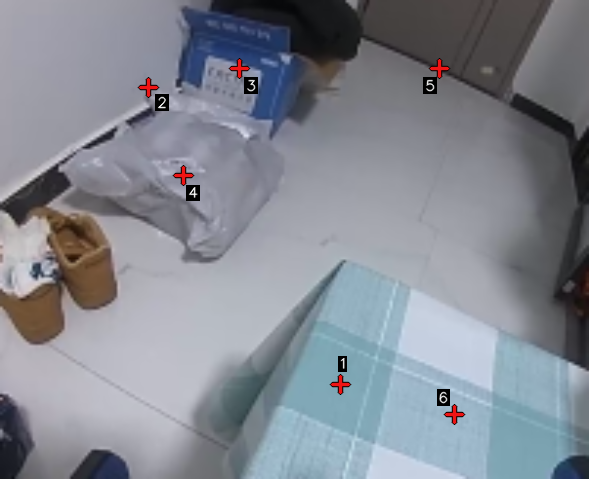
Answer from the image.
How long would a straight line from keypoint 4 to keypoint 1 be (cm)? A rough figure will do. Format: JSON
{"result_cm": 67}
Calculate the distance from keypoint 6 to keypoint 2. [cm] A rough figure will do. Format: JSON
{"result_cm": 110}
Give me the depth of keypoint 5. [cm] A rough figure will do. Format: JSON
{"result_cm": 238}
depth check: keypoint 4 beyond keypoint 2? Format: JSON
{"result": false}
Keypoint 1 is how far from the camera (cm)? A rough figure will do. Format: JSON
{"result_cm": 29}
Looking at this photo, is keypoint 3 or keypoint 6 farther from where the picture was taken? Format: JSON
{"result": "keypoint 3"}
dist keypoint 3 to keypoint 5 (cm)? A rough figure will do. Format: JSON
{"result_cm": 151}
